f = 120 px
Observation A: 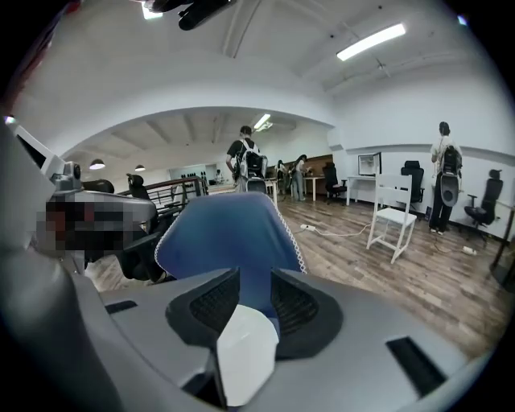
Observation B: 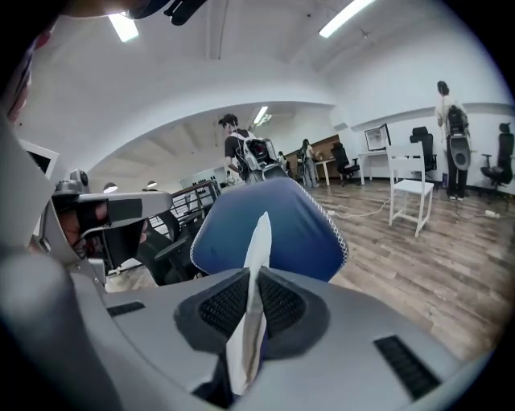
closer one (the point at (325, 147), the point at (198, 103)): point at (198, 103)
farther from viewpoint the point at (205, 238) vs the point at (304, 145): point at (304, 145)
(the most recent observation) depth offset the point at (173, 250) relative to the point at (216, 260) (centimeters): 17.5
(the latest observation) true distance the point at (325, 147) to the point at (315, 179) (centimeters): 96.3
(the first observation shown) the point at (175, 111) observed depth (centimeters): 106.0
